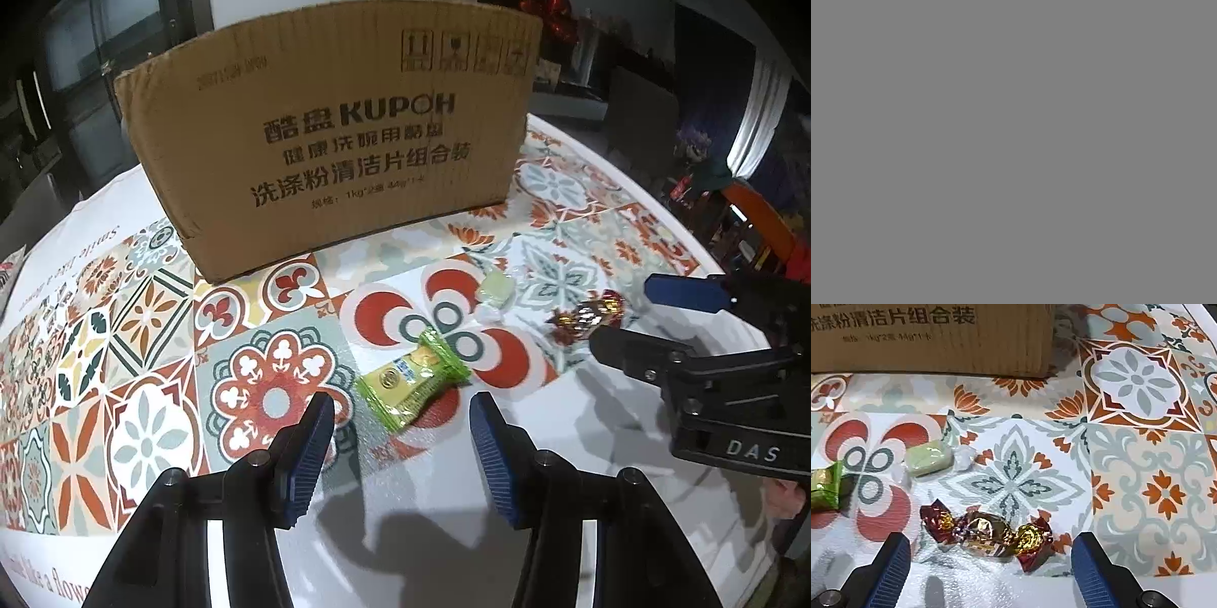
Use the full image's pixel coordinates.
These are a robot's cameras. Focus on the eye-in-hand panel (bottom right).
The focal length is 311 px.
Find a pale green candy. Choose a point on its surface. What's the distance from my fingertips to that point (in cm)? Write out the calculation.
Where the fingertips would meet: pixel (993, 538), depth ≈ 12.9 cm
Pale green candy: pixel (929, 459), depth ≈ 17.5 cm
Forward = object depth − fingertip depth = 17.5 − 12.9 = 4.6 cm
Right of the fingertips ≈ -3.6 cm
Down from the fingertips ≈ -3.3 cm
Distance = √(forward² + right² + down²) = √(4.6² + (-3.6)² + (-3.3)²) = 6.7 cm
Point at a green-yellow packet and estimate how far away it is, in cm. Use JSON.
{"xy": [813, 491], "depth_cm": 16.1}
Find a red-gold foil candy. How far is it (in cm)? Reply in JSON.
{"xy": [986, 526], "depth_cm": 13.9}
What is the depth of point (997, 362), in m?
0.209
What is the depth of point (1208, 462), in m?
0.172
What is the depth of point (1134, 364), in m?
0.229
